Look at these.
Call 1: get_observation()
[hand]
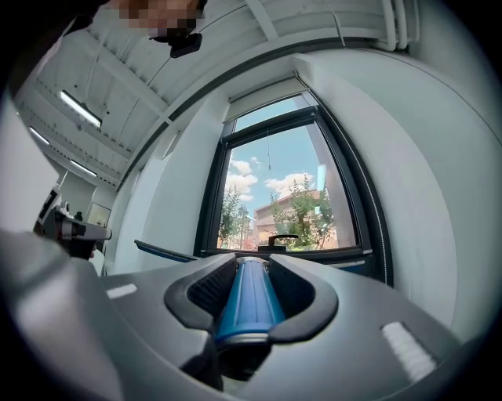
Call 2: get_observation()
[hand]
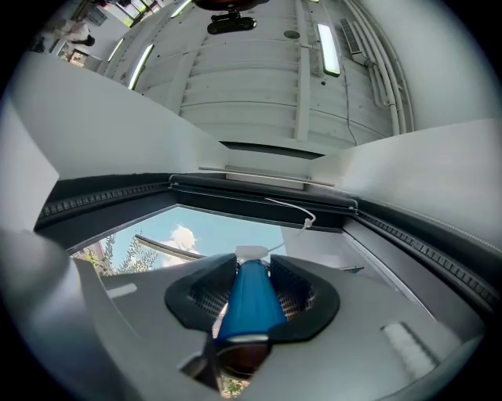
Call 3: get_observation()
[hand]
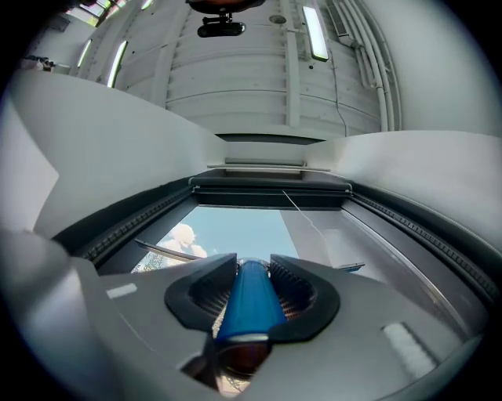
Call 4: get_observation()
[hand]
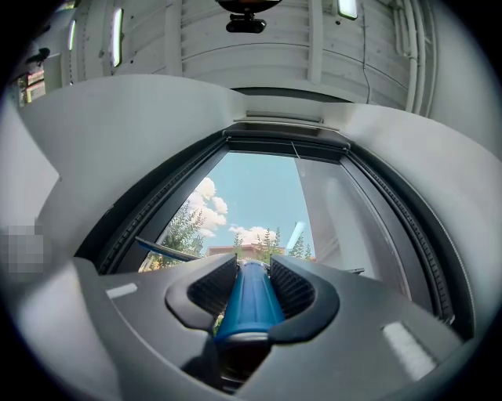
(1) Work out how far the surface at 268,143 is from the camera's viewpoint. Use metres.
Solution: It's 0.562m away.
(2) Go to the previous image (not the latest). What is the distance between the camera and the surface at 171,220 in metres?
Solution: 0.292m.
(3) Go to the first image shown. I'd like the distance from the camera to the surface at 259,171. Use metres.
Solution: Around 0.720m.
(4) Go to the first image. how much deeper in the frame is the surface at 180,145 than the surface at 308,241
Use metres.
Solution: Around 0.094m, I think.
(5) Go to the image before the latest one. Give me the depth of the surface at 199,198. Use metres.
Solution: About 0.449m.
